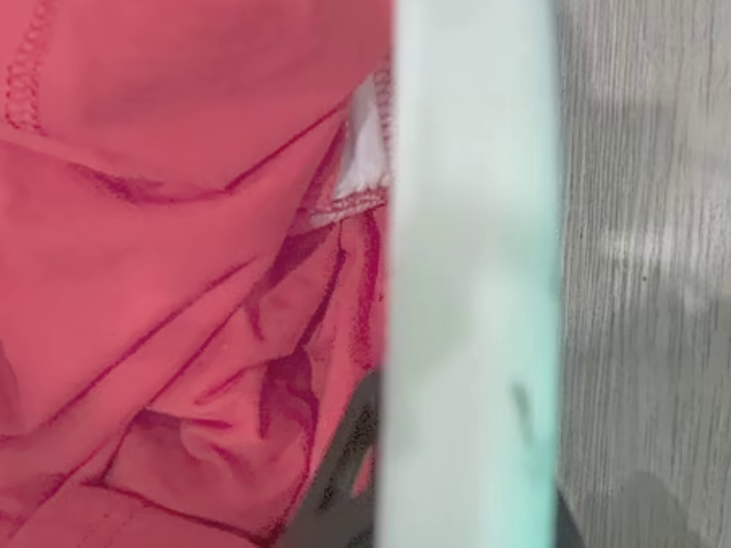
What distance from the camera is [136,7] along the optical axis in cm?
11.9

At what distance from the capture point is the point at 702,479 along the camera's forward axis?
335 millimetres

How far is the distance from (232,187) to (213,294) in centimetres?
2.1

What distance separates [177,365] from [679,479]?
0.258m

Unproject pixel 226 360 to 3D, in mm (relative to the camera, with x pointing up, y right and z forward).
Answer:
(-17, -28, 160)

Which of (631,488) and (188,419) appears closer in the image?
(188,419)

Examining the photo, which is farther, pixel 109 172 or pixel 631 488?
pixel 631 488

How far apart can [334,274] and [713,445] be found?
0.238 m

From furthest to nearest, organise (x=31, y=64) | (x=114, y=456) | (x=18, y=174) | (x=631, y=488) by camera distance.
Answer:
(x=631, y=488)
(x=114, y=456)
(x=18, y=174)
(x=31, y=64)

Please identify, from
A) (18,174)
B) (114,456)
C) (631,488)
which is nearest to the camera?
(18,174)

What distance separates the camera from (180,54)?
124 mm

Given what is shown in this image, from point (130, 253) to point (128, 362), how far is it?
2.4 cm

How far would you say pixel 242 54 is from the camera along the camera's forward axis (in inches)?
4.99

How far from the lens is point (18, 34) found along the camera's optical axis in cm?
12.2

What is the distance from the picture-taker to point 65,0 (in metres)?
0.119

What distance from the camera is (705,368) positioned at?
13.10 inches

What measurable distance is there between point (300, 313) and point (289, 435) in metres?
0.026

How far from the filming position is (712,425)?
33.3 centimetres

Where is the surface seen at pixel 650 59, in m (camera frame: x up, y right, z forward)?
(0.091, 0.121, 0.330)

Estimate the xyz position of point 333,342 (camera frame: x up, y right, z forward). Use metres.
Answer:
(-0.015, -0.007, 0.169)

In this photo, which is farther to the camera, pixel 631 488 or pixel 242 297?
pixel 631 488

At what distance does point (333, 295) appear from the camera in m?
0.170

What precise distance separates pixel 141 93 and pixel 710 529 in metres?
0.311
